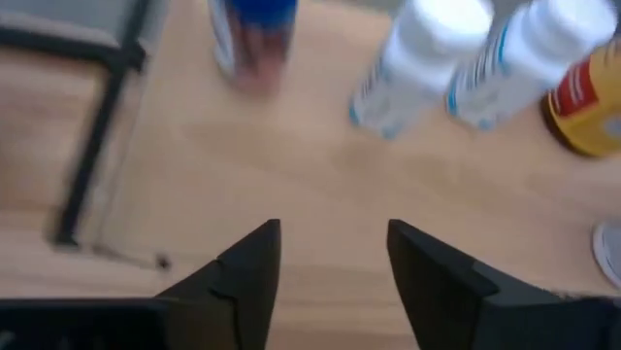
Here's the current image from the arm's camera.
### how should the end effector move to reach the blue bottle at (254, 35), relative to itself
Left by 3.6 centimeters / up by 6.6 centimeters / forward by 7.1 centimeters.

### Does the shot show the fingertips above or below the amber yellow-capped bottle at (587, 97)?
Below.

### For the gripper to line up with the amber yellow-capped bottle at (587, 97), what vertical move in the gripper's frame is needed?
Up by 3.2 centimeters.

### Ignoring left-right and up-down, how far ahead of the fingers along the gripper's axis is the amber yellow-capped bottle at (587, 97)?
11.9 centimeters.

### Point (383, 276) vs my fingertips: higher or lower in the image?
Lower.

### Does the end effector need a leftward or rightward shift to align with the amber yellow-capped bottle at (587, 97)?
Right.

